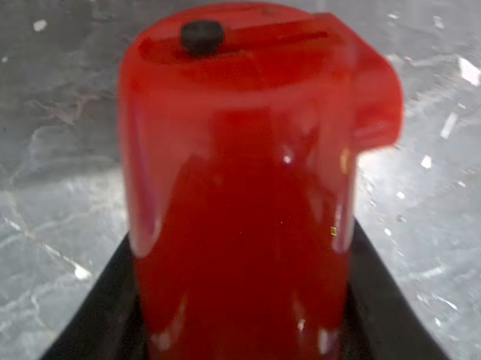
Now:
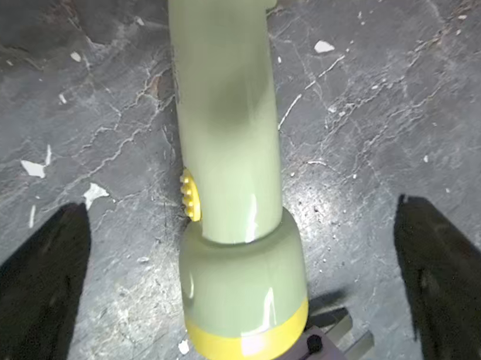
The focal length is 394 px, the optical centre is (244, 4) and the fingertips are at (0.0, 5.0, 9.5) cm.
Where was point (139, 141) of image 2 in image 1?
out of view
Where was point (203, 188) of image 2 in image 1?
out of view
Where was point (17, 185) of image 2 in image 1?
[447, 85]
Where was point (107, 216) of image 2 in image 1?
out of view
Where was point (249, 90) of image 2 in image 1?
out of view
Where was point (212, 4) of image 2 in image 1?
out of view
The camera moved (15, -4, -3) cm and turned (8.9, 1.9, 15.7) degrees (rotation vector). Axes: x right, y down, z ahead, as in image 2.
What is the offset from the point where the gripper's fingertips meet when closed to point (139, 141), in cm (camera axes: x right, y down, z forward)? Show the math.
Match in image 1: out of view, so can't triangulate
Depth ≈ 15.8 cm
Right of the camera ≈ -4.2 cm
Down from the camera ≈ 5.2 cm
Offset = (right, down, depth) - fingertips = (-4.2, 5.2, 15.8) - (0.0, 5.0, 9.5) = (-4.2, 0.2, 6.3) cm
Is that point where the fingertips would close? no
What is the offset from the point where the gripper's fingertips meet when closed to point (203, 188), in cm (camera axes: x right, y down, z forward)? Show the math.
Match in image 1: out of view, so can't triangulate
Depth ≈ 13.2 cm
Right of the camera ≈ -1.4 cm
Down from the camera ≈ 5.8 cm
Offset = (right, down, depth) - fingertips = (-1.4, 5.8, 13.2) - (0.0, 5.0, 9.5) = (-1.4, 0.8, 3.7) cm
Is that point where the fingertips would close? no
